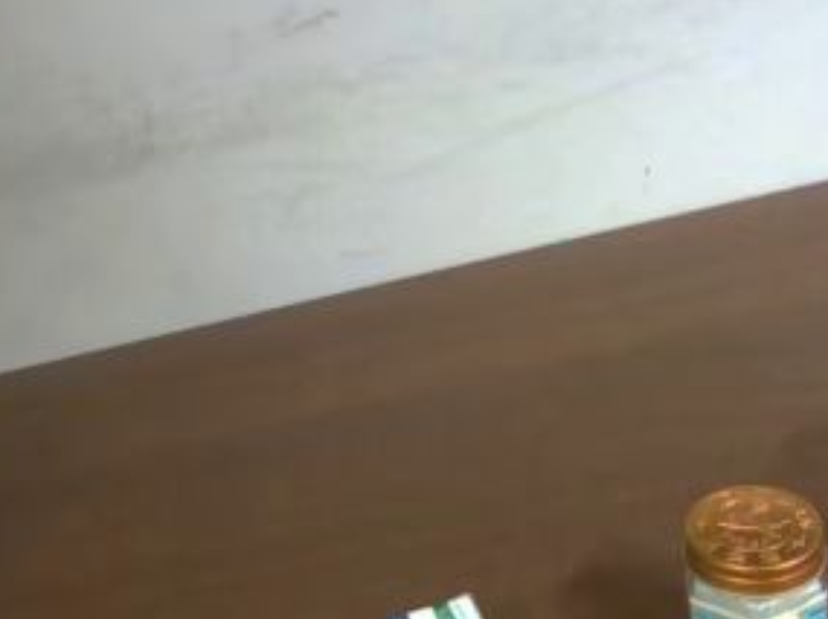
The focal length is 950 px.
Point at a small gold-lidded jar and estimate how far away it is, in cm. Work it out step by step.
Position in the image: (751, 527)
Edges: (687, 587), (826, 587)
Size in the image = 826 - 687 = 139 px
Real size ~ 3.9 cm
Distance = focal length * real size / size in the image = 950 * 3.9 / 139 = 26.7 cm
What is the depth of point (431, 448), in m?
0.45
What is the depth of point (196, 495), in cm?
46.9
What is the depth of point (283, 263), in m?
0.63
